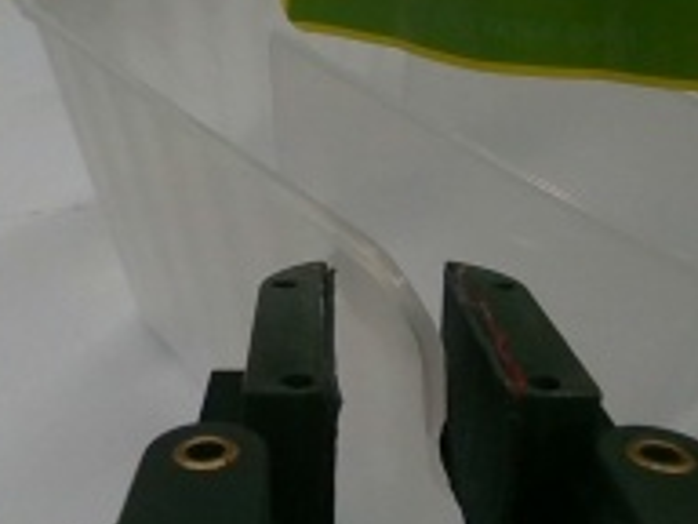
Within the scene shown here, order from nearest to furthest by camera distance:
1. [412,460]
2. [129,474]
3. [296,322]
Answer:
[296,322] < [412,460] < [129,474]

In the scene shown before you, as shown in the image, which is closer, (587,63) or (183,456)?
(183,456)

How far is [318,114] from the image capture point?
0.644 feet

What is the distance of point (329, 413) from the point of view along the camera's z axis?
0.075m

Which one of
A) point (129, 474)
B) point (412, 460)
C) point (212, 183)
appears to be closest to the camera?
point (412, 460)

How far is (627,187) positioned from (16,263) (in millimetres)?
174

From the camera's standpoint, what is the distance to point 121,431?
188 mm

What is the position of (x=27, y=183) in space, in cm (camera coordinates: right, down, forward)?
(-10.8, -2.6, 26.1)

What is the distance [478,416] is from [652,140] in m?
0.146

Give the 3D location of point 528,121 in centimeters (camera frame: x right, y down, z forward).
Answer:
(4.7, -3.6, 21.0)

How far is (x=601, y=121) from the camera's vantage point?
20.8 cm

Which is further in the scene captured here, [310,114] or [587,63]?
[310,114]

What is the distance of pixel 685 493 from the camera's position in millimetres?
65

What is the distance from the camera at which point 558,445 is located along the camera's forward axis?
0.246 feet

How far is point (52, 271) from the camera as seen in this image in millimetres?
230

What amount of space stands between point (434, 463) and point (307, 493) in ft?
0.116

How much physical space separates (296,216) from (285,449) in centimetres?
4.1

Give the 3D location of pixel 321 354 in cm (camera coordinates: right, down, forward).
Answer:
(-0.3, 1.0, 8.1)

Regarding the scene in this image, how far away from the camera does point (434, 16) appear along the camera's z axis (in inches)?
7.07

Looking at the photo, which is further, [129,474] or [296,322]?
[129,474]

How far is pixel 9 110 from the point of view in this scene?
0.971 ft

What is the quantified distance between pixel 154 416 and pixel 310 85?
0.091 m
